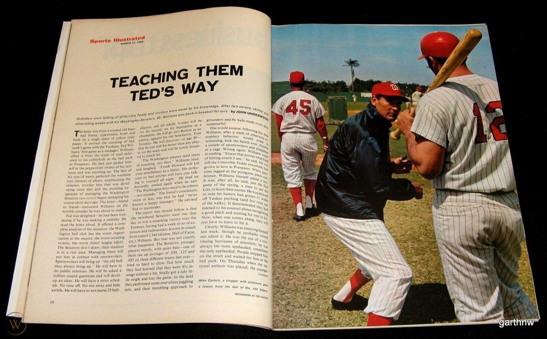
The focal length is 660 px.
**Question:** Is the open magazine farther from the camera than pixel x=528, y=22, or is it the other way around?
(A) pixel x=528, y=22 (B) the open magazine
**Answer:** (A)

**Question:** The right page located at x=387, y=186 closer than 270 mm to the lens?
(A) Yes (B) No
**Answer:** (B)

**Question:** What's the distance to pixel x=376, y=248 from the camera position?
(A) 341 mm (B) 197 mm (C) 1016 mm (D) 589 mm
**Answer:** (D)

